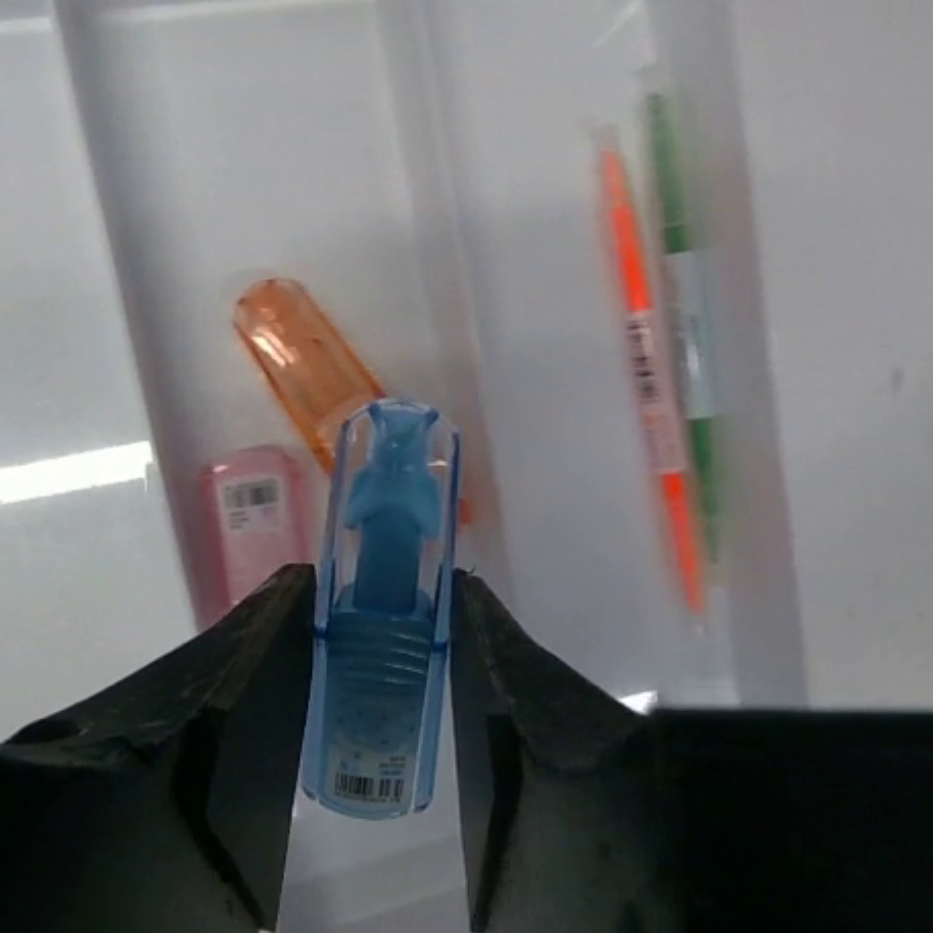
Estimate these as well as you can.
Is the white tray at (x=117, y=266) within a radius of 20 centimeters around the gripper fingertips?
=> yep
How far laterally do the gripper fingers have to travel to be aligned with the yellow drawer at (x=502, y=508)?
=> not in this picture
Is there an orange pen in view?
=> yep
